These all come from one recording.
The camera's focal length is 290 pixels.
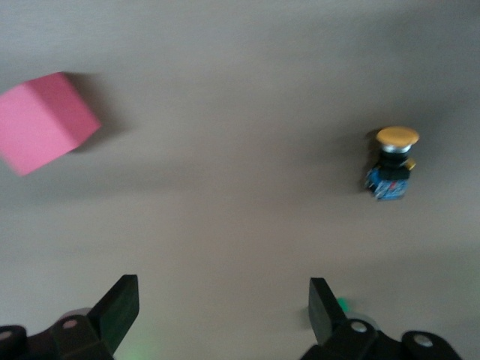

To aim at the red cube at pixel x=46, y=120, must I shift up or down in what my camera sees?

Up.

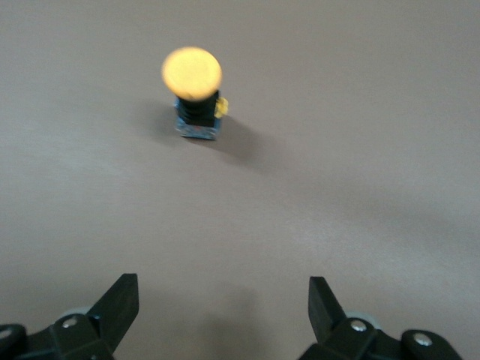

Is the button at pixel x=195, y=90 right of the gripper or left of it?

Left.

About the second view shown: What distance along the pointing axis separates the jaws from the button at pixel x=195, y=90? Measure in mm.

~34 mm.

